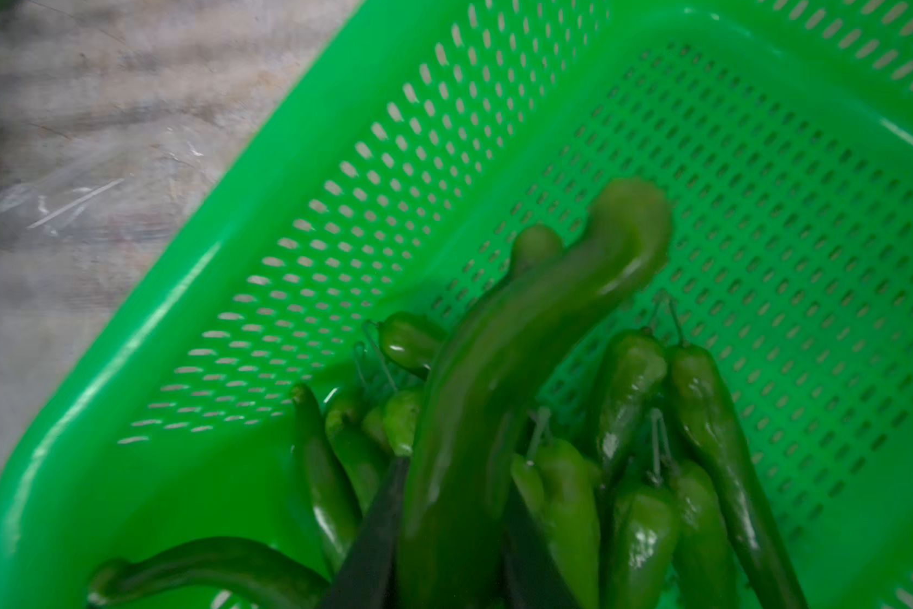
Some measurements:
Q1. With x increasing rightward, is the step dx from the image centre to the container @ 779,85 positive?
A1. yes

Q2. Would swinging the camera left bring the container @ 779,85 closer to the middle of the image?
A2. no

